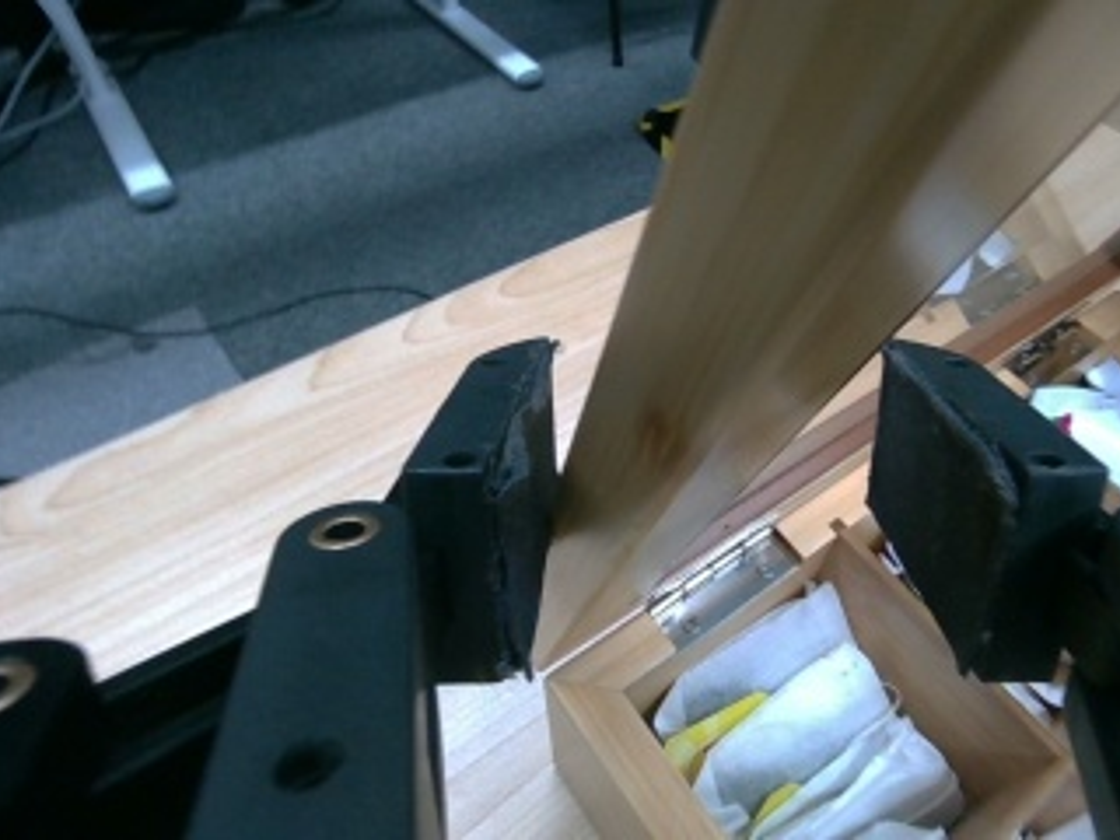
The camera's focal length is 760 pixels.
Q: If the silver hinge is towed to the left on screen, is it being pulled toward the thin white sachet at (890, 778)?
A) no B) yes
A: A
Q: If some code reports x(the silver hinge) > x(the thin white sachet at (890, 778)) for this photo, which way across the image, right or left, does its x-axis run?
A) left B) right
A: A
